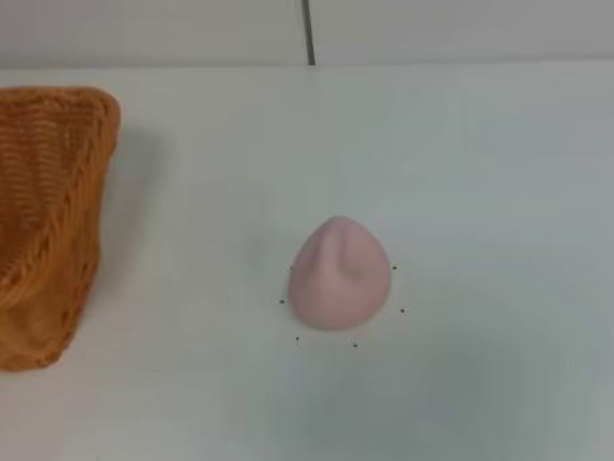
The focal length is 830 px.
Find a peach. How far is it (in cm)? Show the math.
Location: (338, 272)
Edges: (301, 322), (374, 238)
Span in the image = sqrt((374 - 301)**2 + (322 - 238)**2) = 111 px
True span ~ 6.7 cm
Distance = focal length * true span / span in the image = 830 * 6.7 / 111 = 50.1 cm
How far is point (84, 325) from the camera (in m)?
0.50
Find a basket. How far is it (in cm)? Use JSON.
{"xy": [8, 225], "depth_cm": 56.4}
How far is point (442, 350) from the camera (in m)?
0.49
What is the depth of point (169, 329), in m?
0.50
